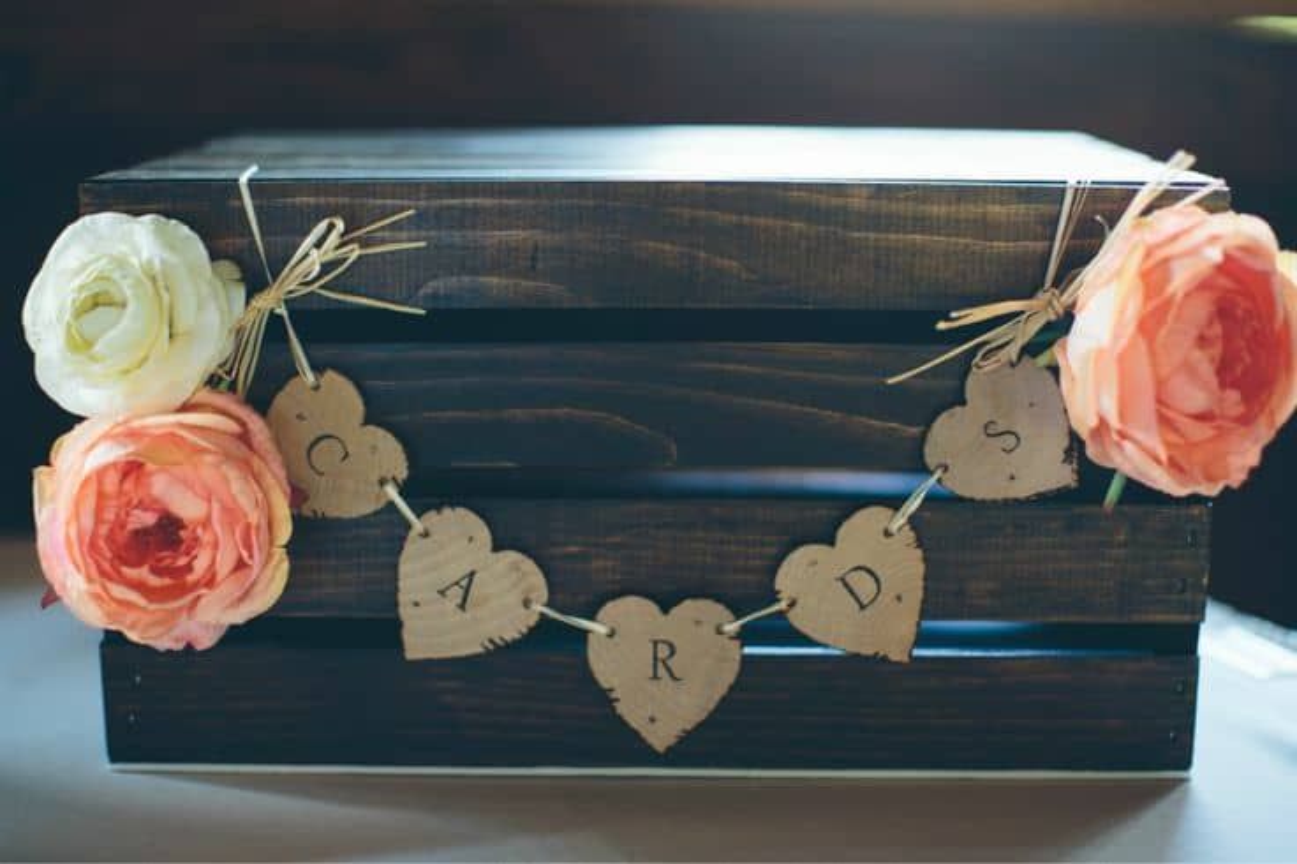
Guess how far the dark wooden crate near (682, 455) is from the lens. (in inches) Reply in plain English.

The camera depth at the dark wooden crate near (682, 455) is 37.4 inches.

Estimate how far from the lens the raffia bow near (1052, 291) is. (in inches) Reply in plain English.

The distance from the camera to the raffia bow near (1052, 291) comes out to 36.7 inches.

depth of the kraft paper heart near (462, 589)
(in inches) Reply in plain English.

By my estimate, the kraft paper heart near (462, 589) is 37.8 inches from the camera.

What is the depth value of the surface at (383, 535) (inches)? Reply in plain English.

The surface at (383, 535) sits 37.7 inches from the camera.

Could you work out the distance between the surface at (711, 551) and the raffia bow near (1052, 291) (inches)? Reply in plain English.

A string stretched from the surface at (711, 551) to the raffia bow near (1052, 291) would measure 6.8 inches.

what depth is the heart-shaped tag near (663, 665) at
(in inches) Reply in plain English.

From the viewpoint of this photo, the heart-shaped tag near (663, 665) is 38.0 inches away.

